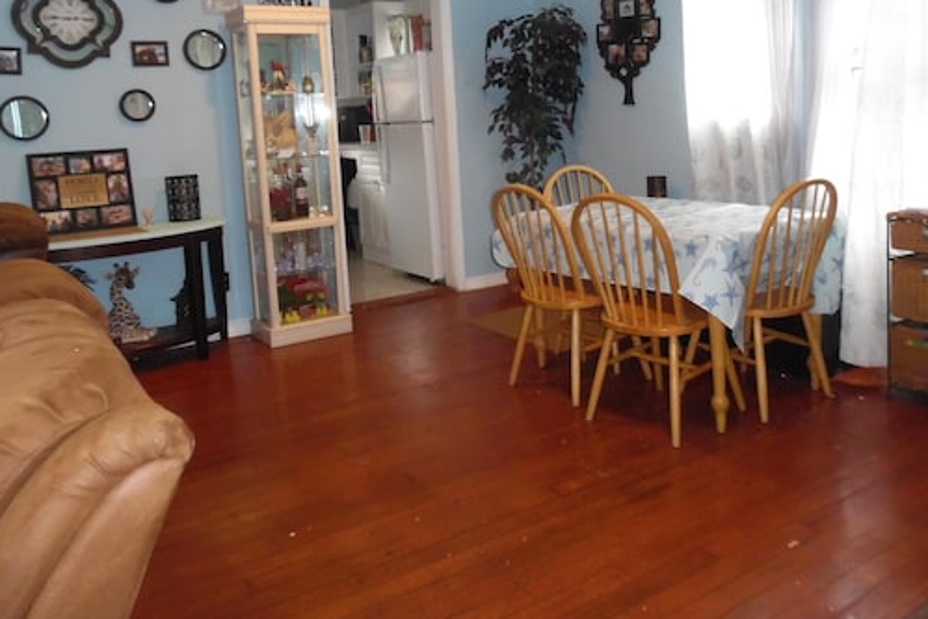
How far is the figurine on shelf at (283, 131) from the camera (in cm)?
460.5
